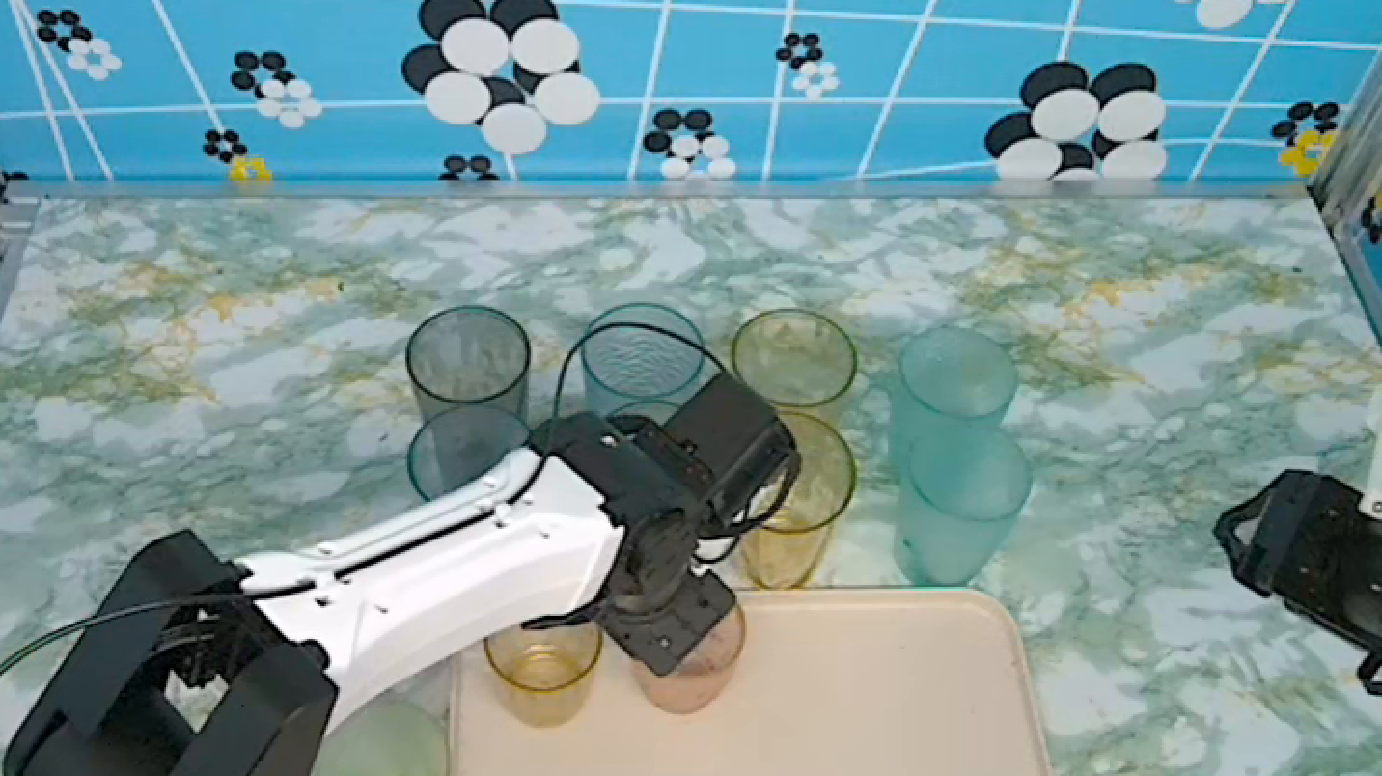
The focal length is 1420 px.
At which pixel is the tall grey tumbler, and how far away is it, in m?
(491, 356), 0.965 m
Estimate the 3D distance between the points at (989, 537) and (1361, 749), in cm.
26.7
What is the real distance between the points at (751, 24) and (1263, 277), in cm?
46.9
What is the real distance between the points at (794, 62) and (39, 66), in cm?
62.5
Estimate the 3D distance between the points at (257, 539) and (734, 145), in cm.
53.2
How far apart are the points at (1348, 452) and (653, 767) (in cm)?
58.0
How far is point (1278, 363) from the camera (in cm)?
110.8
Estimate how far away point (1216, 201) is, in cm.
123.2
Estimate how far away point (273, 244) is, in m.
1.191
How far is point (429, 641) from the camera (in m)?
0.562
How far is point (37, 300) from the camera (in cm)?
116.3
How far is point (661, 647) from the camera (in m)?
0.808
